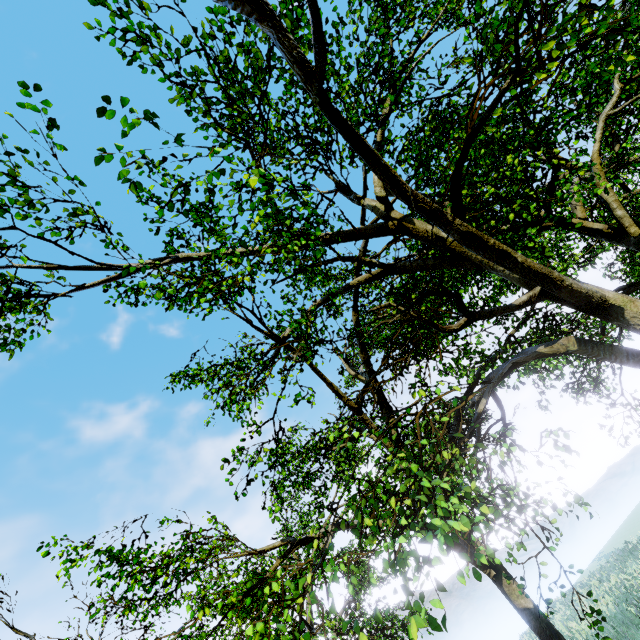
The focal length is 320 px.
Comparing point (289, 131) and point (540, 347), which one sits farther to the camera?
point (289, 131)

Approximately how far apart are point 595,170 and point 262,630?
12921 mm

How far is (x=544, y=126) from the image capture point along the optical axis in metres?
7.95

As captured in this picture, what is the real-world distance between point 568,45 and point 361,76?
519cm

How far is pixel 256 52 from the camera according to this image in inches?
255

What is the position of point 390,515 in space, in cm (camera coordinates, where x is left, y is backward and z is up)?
(-114, -516, -315)

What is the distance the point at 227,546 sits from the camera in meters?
23.1

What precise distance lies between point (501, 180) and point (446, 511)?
741 cm

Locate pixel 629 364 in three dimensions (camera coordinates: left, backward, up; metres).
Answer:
(-4.60, -4.76, -0.66)

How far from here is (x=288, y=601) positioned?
4.27m

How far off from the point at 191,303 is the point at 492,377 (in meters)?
8.81

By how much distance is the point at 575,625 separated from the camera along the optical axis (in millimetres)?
23828

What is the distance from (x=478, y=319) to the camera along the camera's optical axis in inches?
229

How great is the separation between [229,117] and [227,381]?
22.4 ft

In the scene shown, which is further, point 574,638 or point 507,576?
point 574,638

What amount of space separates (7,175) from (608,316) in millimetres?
10143

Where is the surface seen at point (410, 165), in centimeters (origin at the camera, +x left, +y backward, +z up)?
(-215, -762, 368)

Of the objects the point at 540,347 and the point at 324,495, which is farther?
the point at 324,495

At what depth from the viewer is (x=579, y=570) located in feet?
25.5

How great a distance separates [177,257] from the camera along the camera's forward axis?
8375 mm

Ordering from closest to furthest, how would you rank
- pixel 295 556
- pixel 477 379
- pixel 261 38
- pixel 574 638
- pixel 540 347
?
1. pixel 540 347
2. pixel 261 38
3. pixel 477 379
4. pixel 295 556
5. pixel 574 638

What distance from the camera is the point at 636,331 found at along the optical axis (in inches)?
182

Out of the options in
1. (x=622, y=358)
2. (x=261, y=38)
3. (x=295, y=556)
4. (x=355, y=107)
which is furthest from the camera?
(x=295, y=556)
